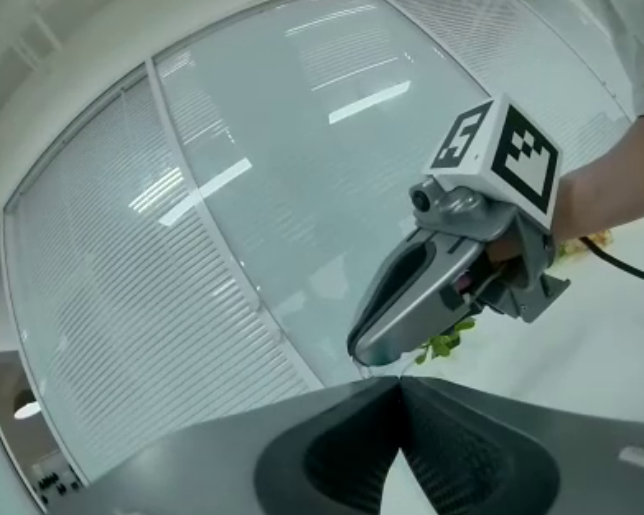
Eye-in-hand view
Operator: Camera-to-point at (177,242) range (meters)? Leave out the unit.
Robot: 0.757
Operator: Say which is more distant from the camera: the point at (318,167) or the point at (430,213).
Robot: point at (318,167)
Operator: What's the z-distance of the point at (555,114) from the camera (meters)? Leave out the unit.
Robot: 0.693
